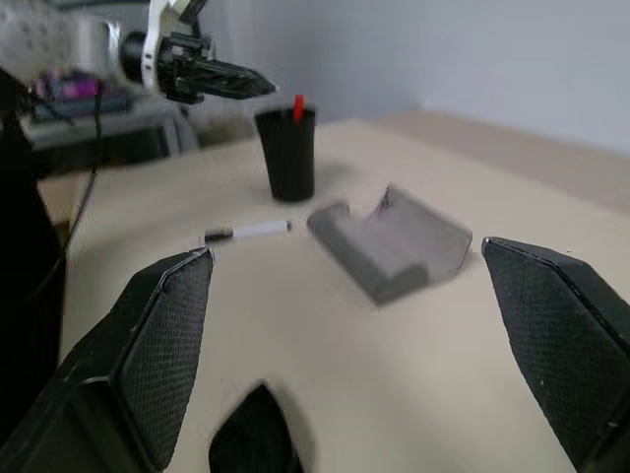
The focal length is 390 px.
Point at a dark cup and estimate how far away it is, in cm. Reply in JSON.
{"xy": [285, 181], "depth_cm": 50.8}
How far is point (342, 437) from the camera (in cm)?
24.4
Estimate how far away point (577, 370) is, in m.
0.066
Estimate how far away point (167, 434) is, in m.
0.069
